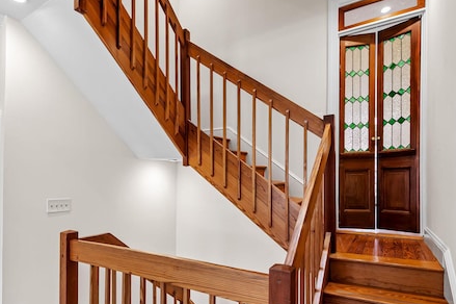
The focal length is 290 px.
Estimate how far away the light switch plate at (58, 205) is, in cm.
260.6
